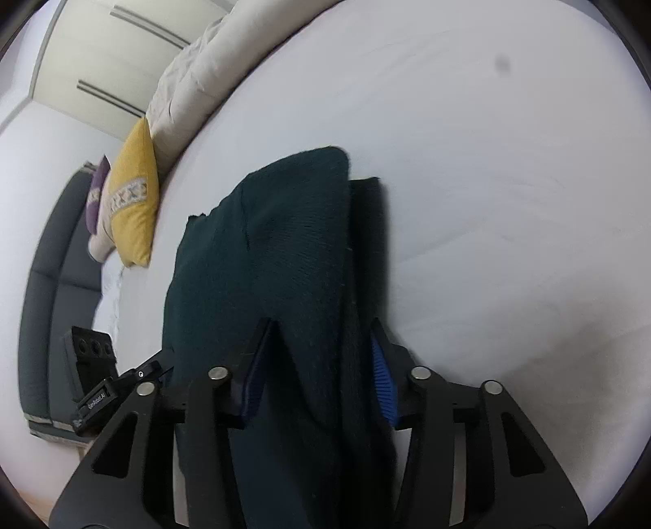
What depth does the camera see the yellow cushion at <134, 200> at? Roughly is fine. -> ~21 inches.
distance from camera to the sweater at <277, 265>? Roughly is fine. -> ~5 inches.
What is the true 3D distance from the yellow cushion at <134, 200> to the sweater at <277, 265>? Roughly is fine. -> ~26 inches.
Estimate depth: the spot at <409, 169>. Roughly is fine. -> ~5 inches.
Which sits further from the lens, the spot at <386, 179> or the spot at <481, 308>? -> The spot at <386, 179>.
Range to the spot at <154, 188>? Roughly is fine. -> ~23 inches.
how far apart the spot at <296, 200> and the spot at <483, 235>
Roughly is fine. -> ~4 inches.
